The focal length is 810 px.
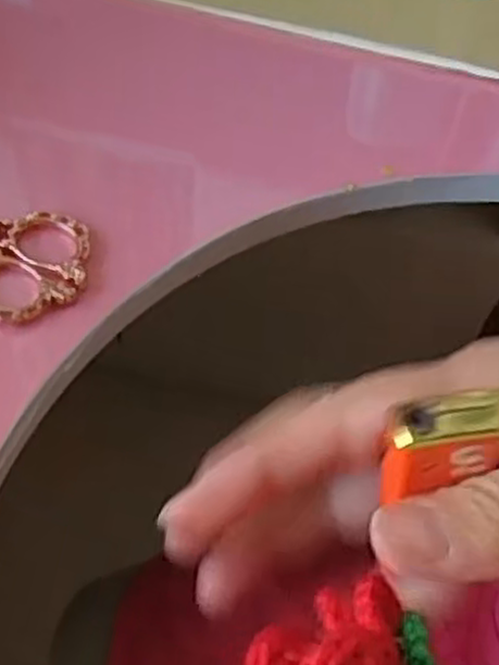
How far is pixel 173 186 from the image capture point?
785mm

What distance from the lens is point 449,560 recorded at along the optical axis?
16.8cm

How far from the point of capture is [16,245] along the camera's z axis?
0.299 meters

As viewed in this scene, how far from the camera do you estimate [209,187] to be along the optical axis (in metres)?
0.784

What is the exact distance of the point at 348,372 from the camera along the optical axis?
997 mm

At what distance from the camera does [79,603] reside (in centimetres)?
51.7

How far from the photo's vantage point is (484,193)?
351 millimetres

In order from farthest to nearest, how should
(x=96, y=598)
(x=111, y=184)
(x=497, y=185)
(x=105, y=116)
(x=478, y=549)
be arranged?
(x=111, y=184), (x=105, y=116), (x=96, y=598), (x=497, y=185), (x=478, y=549)

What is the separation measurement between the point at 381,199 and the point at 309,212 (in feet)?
0.105

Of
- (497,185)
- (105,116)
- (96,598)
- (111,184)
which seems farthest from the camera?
(111,184)

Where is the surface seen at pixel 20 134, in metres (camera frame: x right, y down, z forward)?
(-0.208, -0.180, 0.721)

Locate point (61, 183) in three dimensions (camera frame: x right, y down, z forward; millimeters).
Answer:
(-181, -144, 769)

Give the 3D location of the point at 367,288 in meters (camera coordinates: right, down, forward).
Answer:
(0.130, -0.049, 0.912)

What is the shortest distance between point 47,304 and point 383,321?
0.697m

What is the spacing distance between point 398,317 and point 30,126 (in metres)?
0.463

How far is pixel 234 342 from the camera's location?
96.4 cm

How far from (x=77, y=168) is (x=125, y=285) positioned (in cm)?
14.8

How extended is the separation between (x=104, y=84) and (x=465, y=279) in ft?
1.476

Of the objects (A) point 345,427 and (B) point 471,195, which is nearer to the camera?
(A) point 345,427

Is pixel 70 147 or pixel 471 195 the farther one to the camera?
pixel 70 147

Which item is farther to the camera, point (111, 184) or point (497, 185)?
point (111, 184)

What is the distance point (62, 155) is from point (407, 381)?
0.617m

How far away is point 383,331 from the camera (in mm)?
960
